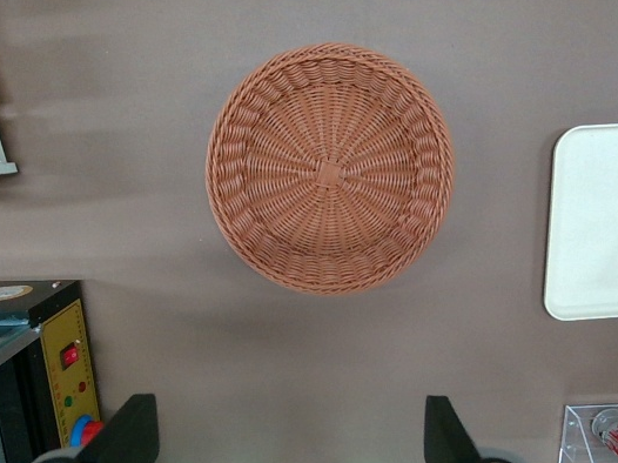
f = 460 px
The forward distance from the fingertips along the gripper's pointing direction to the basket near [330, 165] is 16.9 in.
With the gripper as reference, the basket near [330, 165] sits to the right.
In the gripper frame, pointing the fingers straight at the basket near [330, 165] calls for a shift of 0.7 in to the right and 3.8 in up.
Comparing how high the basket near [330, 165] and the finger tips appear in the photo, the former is higher.
